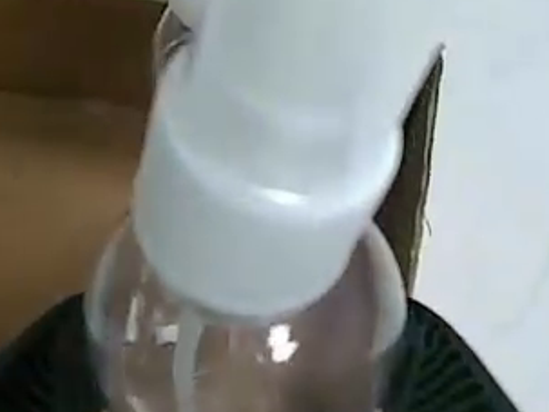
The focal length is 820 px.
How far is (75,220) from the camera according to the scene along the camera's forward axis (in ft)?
0.758

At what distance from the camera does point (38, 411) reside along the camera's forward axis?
101 millimetres

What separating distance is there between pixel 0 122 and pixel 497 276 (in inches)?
5.94

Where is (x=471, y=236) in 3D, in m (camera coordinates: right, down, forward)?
(0.055, 0.009, 0.236)

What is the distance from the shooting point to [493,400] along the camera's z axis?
10.7 centimetres

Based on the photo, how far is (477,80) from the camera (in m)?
0.257

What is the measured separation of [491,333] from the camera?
22.4cm

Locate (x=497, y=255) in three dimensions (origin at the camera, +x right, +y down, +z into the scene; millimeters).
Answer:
(61, 13, 233)

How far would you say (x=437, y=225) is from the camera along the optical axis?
237 millimetres

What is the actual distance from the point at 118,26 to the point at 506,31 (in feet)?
0.413

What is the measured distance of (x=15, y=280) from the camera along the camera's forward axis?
22.4 cm

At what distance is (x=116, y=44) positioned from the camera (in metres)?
0.217

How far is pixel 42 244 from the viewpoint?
0.749ft

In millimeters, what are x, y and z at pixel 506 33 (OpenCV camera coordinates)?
(73, -54, 264)
